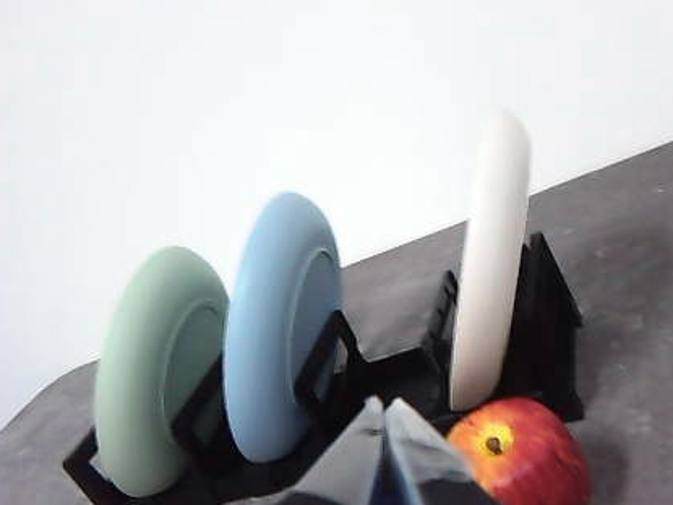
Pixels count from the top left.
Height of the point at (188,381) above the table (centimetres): 9.2
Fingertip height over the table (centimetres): 21.5
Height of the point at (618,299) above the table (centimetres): 0.0
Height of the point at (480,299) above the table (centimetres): 11.0
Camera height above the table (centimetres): 28.4
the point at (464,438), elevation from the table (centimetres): 6.4
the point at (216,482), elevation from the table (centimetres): 1.9
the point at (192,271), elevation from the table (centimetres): 16.4
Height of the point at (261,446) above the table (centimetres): 5.8
